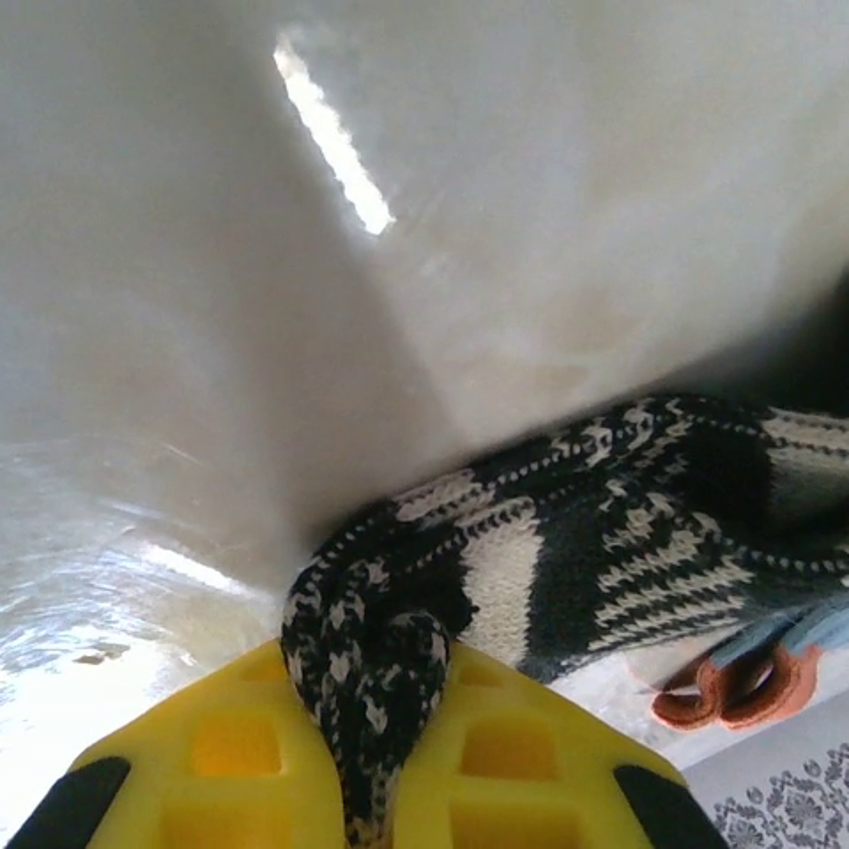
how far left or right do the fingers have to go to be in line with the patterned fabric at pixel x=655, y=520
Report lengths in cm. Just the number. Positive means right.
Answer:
3.4
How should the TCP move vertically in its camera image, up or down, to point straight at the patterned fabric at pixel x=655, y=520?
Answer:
up
